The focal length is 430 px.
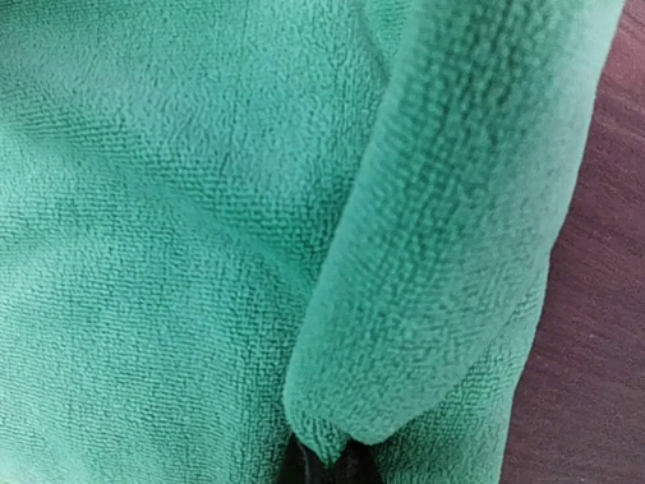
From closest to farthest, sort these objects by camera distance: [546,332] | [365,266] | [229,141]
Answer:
[365,266]
[229,141]
[546,332]

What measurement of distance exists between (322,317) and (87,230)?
0.201 feet

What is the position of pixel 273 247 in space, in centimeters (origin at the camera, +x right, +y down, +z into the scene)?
(-1.0, 0.1, 8.8)

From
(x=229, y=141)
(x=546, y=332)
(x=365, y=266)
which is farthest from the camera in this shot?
(x=546, y=332)

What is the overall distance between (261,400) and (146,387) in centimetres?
2.8

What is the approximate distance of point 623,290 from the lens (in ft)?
0.354

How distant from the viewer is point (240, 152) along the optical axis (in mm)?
87

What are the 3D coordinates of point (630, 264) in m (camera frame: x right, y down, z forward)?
(0.093, 0.008, 0.108)

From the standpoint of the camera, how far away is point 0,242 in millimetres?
91

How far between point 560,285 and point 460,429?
0.172 feet

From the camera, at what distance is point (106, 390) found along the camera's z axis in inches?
3.61

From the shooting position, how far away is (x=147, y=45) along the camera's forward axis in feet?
0.290

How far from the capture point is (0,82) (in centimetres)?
8.8

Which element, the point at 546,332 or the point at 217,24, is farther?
the point at 546,332

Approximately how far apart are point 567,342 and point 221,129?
0.107 m

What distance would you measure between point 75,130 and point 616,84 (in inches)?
5.99

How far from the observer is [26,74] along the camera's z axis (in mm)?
87

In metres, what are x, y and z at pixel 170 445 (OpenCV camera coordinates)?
(-0.036, 0.049, 0.092)

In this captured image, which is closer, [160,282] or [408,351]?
[408,351]

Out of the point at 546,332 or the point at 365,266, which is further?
the point at 546,332

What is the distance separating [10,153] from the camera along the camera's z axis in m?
0.091

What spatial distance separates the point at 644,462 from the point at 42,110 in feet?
0.702

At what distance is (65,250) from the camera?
9.2cm
